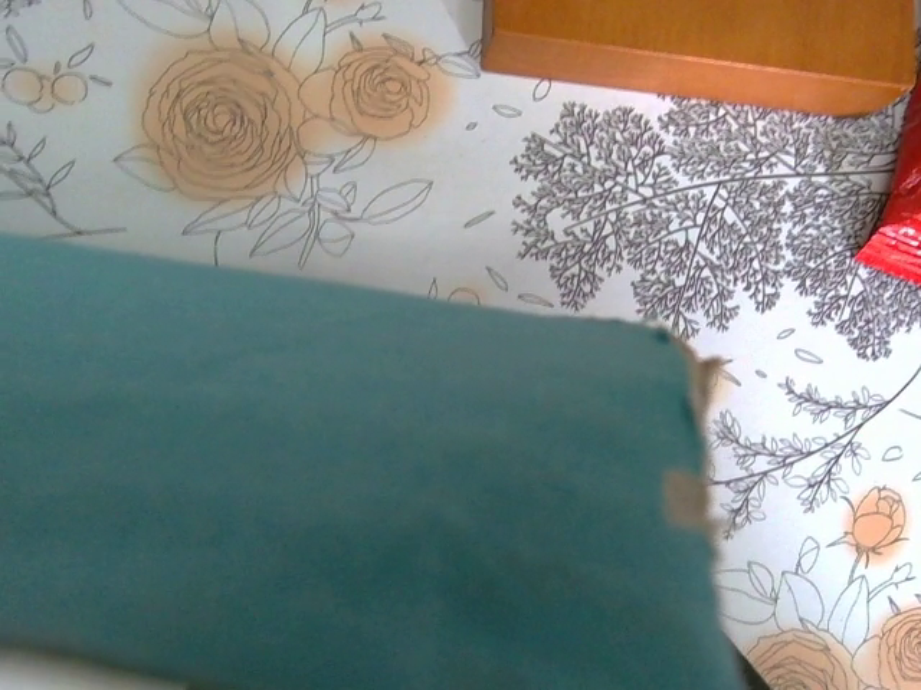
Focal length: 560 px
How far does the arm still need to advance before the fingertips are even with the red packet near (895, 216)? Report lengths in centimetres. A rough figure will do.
9
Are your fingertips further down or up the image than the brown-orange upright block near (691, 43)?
down
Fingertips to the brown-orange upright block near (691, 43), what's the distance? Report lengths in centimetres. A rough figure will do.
14
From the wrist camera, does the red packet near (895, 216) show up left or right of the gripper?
right
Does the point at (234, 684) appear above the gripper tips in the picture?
no
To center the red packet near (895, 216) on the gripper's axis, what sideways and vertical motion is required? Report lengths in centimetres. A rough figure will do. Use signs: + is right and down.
(12, -4)
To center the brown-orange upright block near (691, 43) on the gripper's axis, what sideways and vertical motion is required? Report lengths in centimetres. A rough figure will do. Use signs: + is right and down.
(6, -8)
